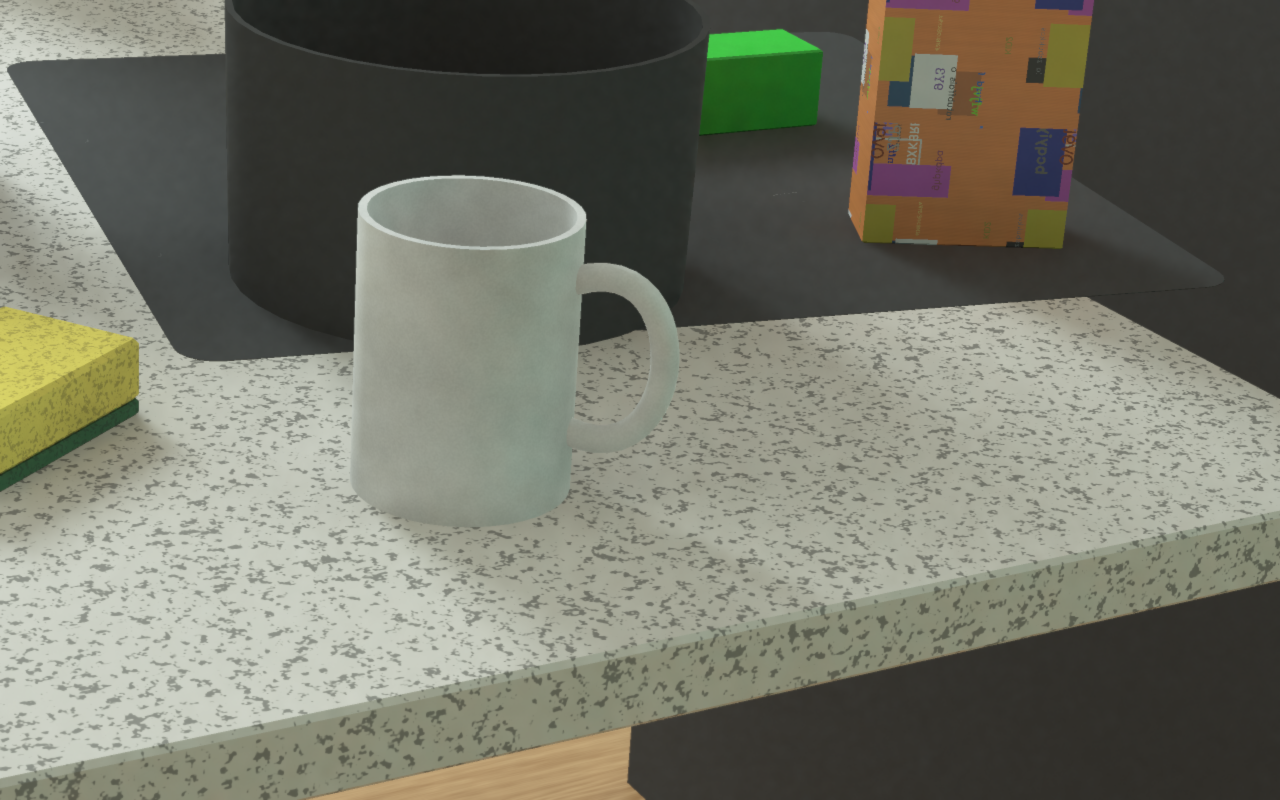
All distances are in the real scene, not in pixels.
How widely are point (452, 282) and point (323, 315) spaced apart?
0.202 m

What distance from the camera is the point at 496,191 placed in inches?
40.58

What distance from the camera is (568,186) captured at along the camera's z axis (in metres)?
1.131

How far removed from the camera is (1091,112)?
175.4cm

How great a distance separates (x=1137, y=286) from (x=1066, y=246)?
0.180 feet

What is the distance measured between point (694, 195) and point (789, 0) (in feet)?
2.295

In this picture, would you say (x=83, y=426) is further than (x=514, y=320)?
Yes

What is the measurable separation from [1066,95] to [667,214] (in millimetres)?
217

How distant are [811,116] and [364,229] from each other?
52.5 centimetres

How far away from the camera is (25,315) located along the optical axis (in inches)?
42.28

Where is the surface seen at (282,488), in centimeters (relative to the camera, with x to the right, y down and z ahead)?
(-12.6, 3.1, 101.8)

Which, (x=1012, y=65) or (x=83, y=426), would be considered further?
(x=1012, y=65)

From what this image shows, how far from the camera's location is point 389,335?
981mm

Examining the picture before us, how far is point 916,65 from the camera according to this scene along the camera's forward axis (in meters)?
1.275

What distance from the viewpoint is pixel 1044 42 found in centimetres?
127.6

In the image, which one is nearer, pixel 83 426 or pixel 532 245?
pixel 532 245

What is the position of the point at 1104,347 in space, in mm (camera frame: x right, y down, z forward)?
(193, -22, 1203)

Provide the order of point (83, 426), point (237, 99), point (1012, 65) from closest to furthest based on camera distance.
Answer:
point (83, 426) < point (237, 99) < point (1012, 65)

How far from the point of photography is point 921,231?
51.39 inches

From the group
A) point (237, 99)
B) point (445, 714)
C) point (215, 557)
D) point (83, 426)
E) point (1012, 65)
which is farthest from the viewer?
point (1012, 65)

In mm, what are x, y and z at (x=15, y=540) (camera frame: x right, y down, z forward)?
(-209, 47, 966)

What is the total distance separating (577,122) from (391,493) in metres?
0.195

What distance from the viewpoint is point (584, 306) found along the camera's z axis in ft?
3.799
